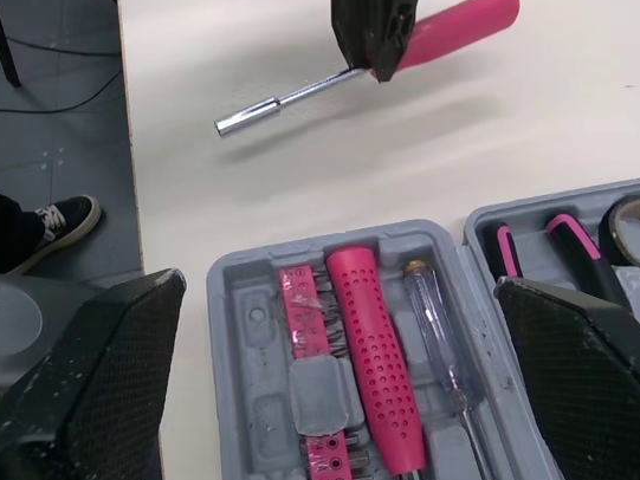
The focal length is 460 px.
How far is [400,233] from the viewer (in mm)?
228

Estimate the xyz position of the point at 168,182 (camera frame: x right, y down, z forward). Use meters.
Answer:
(-0.090, -0.034, 0.276)

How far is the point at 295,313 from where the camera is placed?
0.710 feet

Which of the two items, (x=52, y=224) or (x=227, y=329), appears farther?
(x=52, y=224)

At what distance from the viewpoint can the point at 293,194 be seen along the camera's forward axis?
26.5 cm

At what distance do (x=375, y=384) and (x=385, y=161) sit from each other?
132 millimetres

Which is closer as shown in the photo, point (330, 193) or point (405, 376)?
point (405, 376)

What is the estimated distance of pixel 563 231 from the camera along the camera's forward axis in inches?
8.93

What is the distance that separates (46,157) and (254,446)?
4.200 ft

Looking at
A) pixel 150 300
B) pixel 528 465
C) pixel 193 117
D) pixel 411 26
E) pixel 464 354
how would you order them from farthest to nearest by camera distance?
pixel 193 117 > pixel 411 26 > pixel 464 354 > pixel 528 465 > pixel 150 300

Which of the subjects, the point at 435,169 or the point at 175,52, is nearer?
the point at 435,169

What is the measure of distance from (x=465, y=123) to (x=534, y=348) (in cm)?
22.0

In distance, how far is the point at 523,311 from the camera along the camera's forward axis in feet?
0.303

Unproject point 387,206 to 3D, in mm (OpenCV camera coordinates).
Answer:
(37, -18, 257)

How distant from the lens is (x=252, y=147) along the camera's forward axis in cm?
28.4

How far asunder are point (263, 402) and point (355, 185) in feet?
0.421

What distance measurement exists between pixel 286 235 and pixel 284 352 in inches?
2.58

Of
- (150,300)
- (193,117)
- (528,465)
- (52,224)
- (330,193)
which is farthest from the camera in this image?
(52,224)

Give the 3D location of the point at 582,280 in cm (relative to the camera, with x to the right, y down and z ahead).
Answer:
(12.3, 1.9, 21.9)

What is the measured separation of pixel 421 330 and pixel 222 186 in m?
0.139

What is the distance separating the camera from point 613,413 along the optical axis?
0.215 ft

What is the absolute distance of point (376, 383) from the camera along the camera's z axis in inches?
7.65

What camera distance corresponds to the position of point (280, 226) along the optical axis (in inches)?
10.01
